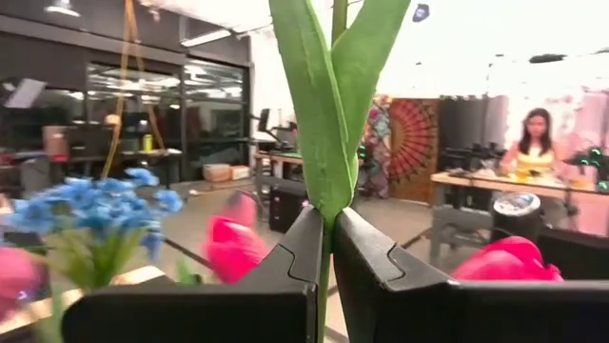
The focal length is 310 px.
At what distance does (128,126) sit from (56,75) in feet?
3.364

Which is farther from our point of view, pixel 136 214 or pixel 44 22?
pixel 44 22

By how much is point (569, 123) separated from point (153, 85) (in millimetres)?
5307

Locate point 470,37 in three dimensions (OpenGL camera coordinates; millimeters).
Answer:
(2223, 1733, -4067)

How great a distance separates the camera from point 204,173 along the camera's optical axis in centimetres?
554.9

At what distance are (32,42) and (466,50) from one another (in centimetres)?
551.6

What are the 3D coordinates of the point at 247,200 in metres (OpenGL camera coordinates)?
(-0.043, -0.025, -0.243)

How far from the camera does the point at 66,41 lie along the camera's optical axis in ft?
12.942

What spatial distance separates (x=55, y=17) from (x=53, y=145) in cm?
166.4

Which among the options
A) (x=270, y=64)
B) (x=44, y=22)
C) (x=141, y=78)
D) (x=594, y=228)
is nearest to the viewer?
(x=594, y=228)

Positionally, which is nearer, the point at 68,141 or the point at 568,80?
the point at 568,80

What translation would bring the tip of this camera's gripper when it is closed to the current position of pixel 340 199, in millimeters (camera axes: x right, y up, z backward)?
(1, 9, 13)

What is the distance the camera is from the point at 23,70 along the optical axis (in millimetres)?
3719

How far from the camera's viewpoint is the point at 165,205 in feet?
1.306

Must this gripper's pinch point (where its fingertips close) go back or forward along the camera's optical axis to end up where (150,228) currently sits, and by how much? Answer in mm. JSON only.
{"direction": "forward", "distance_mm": 269}

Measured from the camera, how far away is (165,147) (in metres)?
4.913

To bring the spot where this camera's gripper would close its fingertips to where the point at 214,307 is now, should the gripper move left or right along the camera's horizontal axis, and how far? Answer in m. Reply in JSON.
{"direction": "left", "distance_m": 0.020}

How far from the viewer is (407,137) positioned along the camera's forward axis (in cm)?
507.4

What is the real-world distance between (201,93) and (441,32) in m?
3.846

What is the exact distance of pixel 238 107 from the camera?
18.825ft

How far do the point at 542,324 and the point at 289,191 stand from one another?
3.538 meters

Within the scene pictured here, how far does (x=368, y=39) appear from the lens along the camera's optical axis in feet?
0.302

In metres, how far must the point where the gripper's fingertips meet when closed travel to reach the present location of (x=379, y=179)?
5.446

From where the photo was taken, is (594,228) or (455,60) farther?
(455,60)

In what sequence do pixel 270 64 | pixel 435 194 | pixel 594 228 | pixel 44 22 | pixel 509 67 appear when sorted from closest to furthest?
pixel 594 228 → pixel 435 194 → pixel 509 67 → pixel 44 22 → pixel 270 64

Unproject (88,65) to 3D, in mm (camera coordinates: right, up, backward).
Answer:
(-2905, 1391, -4134)

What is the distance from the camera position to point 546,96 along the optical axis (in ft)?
10.342
